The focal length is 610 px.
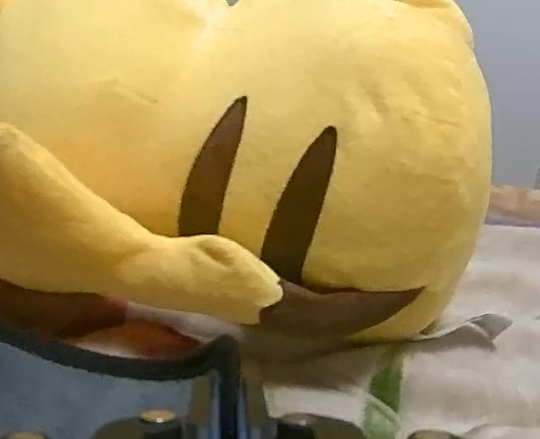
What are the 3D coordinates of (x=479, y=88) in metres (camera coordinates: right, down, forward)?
(0.130, -0.082, 0.357)

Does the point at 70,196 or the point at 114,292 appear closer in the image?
the point at 70,196

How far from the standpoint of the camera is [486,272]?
514 mm

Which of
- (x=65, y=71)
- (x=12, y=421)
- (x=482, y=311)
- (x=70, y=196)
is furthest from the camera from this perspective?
(x=482, y=311)

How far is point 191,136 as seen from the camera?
366mm

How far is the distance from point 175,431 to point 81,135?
294mm

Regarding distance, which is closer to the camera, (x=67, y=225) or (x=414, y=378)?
(x=67, y=225)

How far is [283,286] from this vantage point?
348mm

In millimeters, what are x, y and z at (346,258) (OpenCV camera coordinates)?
(44, 22, 346)

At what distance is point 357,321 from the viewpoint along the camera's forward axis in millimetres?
357

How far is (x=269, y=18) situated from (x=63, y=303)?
0.231 metres

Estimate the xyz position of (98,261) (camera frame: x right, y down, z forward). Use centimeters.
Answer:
(-9.3, 2.2, 32.1)

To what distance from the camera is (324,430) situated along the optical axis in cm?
9.3

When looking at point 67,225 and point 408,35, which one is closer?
point 67,225

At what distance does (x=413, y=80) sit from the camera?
1.098 ft

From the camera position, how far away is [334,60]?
0.348 metres

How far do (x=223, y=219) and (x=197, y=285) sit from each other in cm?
5.3

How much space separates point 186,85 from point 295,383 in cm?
19.9

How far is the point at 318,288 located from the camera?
35.7 cm

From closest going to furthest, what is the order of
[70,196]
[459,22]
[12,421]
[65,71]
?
[12,421] < [70,196] < [65,71] < [459,22]

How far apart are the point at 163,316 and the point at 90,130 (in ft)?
0.432

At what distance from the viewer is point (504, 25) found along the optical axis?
127.9 cm

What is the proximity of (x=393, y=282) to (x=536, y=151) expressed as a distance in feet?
3.862
